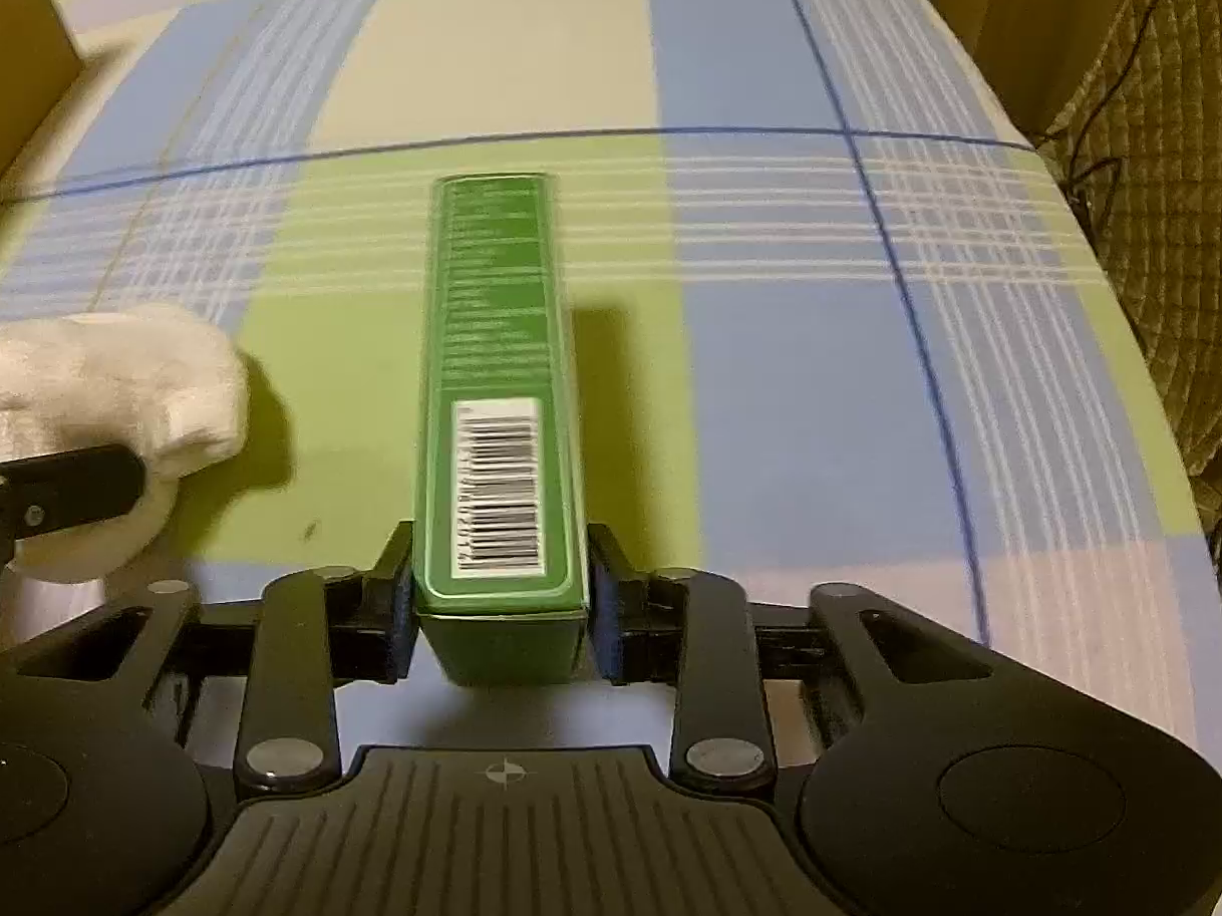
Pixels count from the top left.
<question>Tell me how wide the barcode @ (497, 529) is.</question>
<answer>Somewhere near 0.5 inches.</answer>
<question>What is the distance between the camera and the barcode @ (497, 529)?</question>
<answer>4.6 inches, roughly.</answer>
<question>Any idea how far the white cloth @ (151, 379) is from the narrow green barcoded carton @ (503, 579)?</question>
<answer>~5.2 inches</answer>
